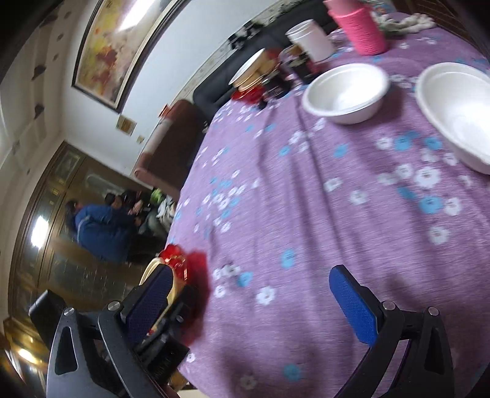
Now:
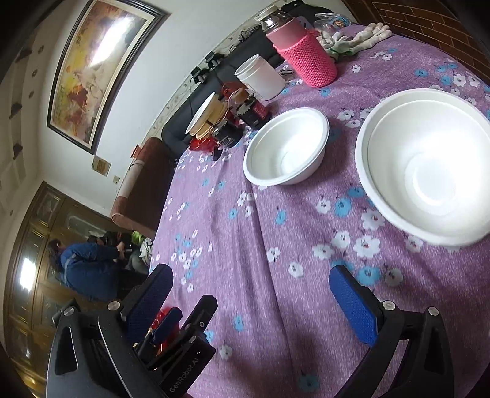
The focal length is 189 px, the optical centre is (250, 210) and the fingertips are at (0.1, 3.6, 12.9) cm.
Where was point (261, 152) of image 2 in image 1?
[321, 93]
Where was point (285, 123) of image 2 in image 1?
[344, 74]
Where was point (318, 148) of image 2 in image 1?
[381, 92]
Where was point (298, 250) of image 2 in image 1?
[361, 179]
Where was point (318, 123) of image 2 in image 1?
[378, 75]
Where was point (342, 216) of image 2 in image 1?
[404, 150]
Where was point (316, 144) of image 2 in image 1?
[377, 89]
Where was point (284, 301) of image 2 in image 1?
[347, 229]
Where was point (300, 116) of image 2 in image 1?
[358, 69]
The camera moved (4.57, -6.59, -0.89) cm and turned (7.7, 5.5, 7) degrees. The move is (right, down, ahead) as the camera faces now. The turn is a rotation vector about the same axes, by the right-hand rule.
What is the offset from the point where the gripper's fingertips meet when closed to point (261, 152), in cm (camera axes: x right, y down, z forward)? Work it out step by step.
In image 1: (321, 93)
Lens distortion: too large to triangulate
Depth by eye: about 27.6 cm
Right of the camera: about 1.8 cm
Down from the camera: about -8.9 cm
From the fingertips = (right, down, depth) - fingertips = (1.8, -8.9, 27.6) - (0.1, 3.6, 12.9) = (1.7, -12.5, 14.7) cm
Is that point where the fingertips would close? no
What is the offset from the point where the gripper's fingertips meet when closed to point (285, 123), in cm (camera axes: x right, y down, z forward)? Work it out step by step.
In image 1: (344, 74)
Lens distortion: too large to triangulate
Depth by eye: about 26.0 cm
Right of the camera: about 5.3 cm
Down from the camera: about -13.1 cm
From the fingertips = (right, down, depth) - fingertips = (5.3, -13.1, 26.0) - (0.1, 3.6, 12.9) = (5.2, -16.7, 13.1) cm
Is that point where the fingertips would close? no
